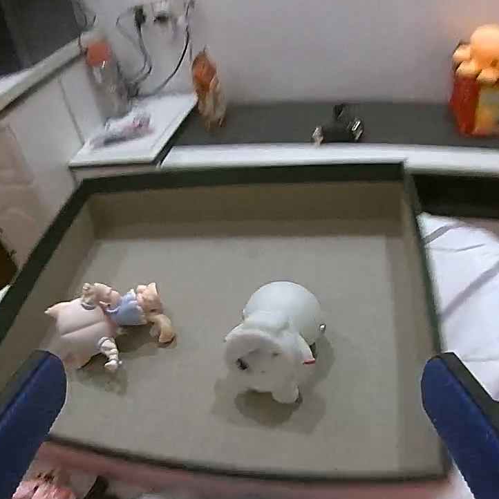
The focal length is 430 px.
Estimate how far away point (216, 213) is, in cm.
35.9
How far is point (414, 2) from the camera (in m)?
0.98
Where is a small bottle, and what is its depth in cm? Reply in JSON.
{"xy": [104, 69], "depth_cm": 121.4}
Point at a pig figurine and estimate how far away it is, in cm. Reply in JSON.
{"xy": [269, 356], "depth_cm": 21.2}
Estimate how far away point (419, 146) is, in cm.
97.0
